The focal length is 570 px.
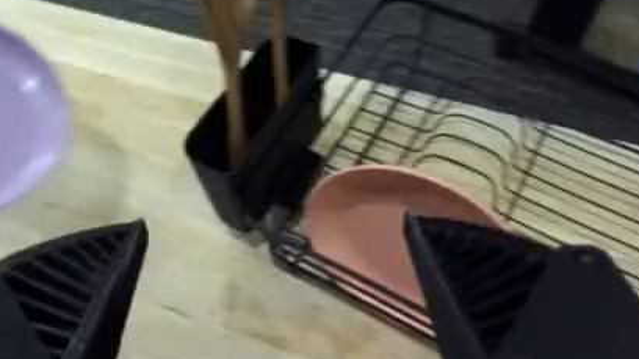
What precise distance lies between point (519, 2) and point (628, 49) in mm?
394

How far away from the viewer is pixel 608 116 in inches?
67.72

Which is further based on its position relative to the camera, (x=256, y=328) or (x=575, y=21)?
(x=575, y=21)

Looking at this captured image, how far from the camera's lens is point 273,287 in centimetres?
51.8

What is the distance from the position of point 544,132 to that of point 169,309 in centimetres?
41.2

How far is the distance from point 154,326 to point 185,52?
1.098ft

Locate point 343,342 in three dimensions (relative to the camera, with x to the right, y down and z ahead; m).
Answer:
(0.020, 0.139, 0.492)

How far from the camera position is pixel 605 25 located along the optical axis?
1.782m

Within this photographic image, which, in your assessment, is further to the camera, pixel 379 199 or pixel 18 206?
pixel 18 206

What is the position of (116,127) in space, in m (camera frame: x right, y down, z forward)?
(-0.224, -0.057, 0.614)

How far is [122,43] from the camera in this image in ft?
2.239

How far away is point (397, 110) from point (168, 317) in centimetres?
31.6

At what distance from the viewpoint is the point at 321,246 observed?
1.567 feet

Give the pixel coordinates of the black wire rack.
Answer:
(575, 168)

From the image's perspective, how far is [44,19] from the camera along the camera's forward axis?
705mm

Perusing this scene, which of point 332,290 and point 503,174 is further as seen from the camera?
point 503,174

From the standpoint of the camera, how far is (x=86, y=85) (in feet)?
2.120

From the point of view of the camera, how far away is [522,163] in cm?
58.9
